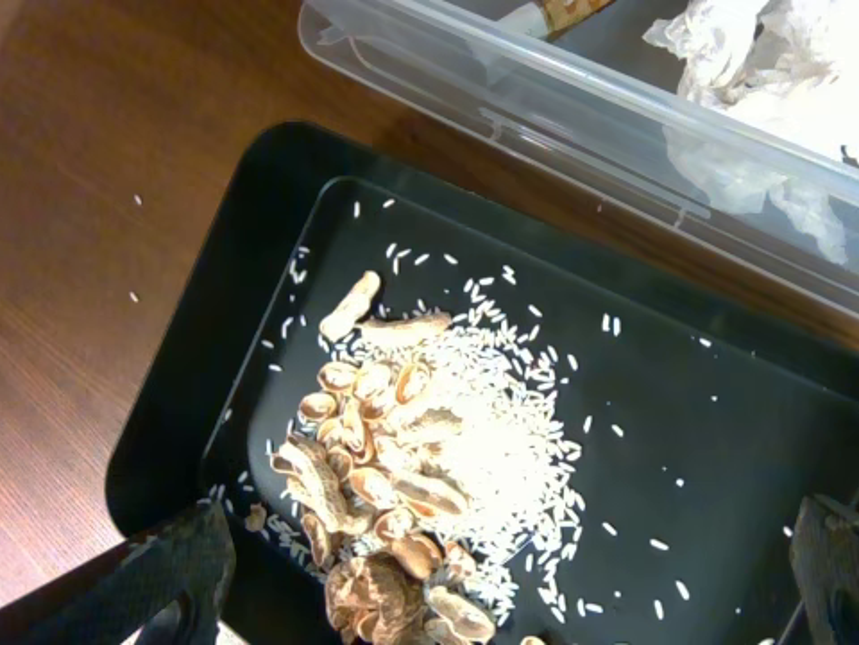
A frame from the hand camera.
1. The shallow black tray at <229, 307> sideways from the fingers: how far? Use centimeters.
Left by 12.9 centimeters.
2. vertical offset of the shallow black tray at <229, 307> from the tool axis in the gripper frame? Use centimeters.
Down by 3.5 centimeters.
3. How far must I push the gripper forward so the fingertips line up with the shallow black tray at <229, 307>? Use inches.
Approx. 6.5 inches.
